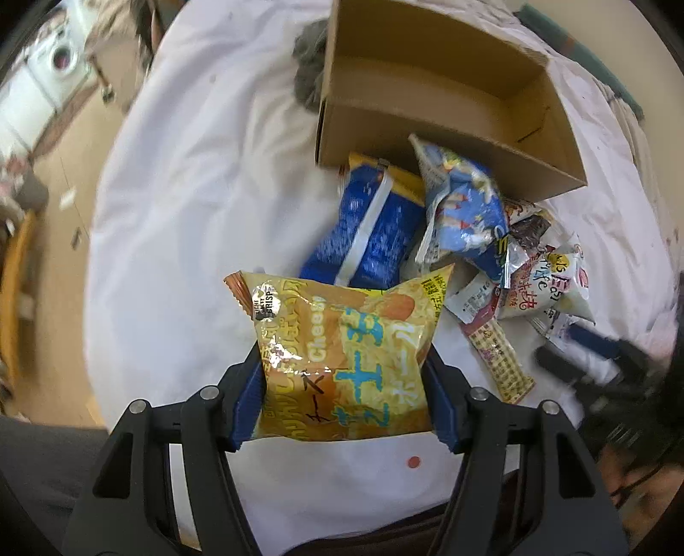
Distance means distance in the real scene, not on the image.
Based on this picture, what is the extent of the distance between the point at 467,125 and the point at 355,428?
33.6 cm

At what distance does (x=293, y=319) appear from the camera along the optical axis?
93 mm

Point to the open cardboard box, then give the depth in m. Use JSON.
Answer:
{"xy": [449, 107], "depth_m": 0.262}

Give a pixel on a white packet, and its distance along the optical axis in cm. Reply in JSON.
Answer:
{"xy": [552, 287], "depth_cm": 16.8}

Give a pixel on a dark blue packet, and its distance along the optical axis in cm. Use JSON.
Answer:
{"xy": [368, 231], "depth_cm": 18.3}

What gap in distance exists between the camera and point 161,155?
0.699ft

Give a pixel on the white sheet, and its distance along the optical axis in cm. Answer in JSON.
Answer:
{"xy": [193, 214], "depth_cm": 19.4}

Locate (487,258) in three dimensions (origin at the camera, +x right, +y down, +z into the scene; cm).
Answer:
(10.8, -1.2, 17.6)

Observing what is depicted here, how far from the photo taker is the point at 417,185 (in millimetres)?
202

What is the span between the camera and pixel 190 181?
20.6 cm

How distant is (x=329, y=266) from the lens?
0.184 m

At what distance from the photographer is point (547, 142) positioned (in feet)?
0.734

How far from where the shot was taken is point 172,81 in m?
0.205

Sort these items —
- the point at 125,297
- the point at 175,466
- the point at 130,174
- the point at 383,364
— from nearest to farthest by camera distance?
the point at 383,364 → the point at 175,466 → the point at 125,297 → the point at 130,174

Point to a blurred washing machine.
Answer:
[56, 64]

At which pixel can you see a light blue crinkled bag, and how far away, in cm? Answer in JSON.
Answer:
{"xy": [462, 210], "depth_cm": 16.0}

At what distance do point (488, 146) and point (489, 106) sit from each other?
0.205 metres

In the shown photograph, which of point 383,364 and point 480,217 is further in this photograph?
point 480,217

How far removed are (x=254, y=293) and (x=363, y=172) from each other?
0.135 m

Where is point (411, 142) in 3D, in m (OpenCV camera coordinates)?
(0.051, -0.098, 0.175)

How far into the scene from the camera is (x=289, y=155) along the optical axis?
0.227 metres

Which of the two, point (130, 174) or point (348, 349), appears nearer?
point (348, 349)

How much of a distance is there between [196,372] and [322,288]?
13.7cm
